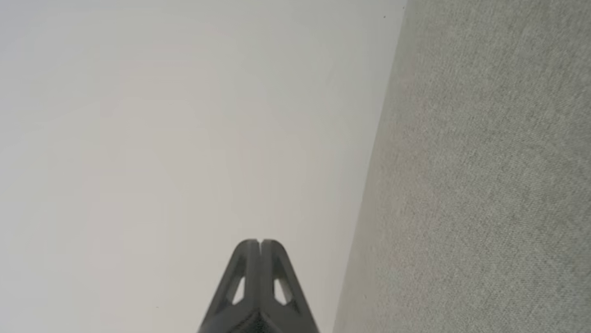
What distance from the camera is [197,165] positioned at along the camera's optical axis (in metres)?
0.560

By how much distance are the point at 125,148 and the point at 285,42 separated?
257 mm

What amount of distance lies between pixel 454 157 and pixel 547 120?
0.071 metres

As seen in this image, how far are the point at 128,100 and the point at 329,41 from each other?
0.901 ft

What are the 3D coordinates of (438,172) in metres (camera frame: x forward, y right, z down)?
(0.264, 0.089, 0.004)

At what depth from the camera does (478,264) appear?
0.215m

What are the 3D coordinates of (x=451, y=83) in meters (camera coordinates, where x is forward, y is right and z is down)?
(0.251, 0.092, -0.049)

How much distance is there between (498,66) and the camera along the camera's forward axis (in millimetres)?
208

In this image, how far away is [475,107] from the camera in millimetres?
225

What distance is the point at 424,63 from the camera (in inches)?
11.51

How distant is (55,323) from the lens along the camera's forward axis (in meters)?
0.615

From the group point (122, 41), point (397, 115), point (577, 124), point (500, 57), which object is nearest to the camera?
point (577, 124)

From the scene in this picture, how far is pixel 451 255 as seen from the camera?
9.55 inches

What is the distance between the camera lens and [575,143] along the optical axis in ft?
0.530

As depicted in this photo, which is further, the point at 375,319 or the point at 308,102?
the point at 308,102

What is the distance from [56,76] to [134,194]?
0.186 meters

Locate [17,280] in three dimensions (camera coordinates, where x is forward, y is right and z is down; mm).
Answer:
(576, -431, 178)

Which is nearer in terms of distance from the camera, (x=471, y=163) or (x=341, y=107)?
(x=471, y=163)

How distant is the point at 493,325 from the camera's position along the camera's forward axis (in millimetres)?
203

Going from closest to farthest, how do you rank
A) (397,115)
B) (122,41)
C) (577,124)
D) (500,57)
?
(577,124), (500,57), (397,115), (122,41)

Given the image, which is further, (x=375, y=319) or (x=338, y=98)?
(x=338, y=98)

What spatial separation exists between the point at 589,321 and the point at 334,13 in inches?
18.17

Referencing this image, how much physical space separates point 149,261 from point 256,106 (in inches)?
11.46
